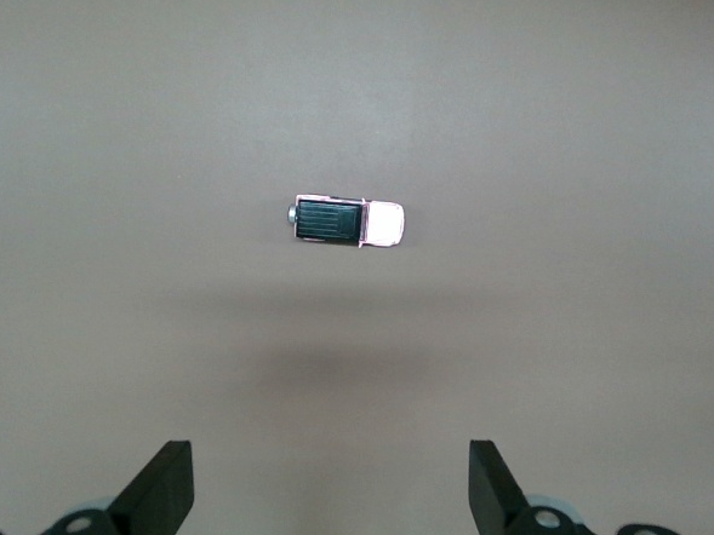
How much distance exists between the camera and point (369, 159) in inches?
21.44

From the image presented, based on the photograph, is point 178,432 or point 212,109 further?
point 178,432

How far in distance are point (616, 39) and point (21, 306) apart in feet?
2.510

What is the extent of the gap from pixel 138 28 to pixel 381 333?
0.443m

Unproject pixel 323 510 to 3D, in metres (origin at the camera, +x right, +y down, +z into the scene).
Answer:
(-0.045, 0.322, 0.616)

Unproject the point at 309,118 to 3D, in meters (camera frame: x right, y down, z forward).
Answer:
(-0.054, -0.171, 0.537)

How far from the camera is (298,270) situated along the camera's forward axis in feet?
1.872

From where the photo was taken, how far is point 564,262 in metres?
0.567

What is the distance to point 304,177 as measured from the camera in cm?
54.8

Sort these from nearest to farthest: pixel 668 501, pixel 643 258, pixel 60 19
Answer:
pixel 60 19
pixel 643 258
pixel 668 501

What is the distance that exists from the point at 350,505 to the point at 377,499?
3.6 cm

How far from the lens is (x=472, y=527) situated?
2.041 feet

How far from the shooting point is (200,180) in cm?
54.9

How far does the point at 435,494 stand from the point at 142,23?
66.9cm

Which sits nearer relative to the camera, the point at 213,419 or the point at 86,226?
the point at 86,226

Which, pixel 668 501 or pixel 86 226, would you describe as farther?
pixel 668 501

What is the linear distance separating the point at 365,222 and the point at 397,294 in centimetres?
10.2

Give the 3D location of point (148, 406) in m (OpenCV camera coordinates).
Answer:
(-0.265, 0.177, 0.595)

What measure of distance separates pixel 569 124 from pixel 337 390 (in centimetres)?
42.2

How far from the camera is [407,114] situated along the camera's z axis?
53.5cm

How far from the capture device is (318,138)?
542mm

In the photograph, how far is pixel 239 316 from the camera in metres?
0.581

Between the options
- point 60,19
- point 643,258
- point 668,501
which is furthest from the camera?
point 668,501
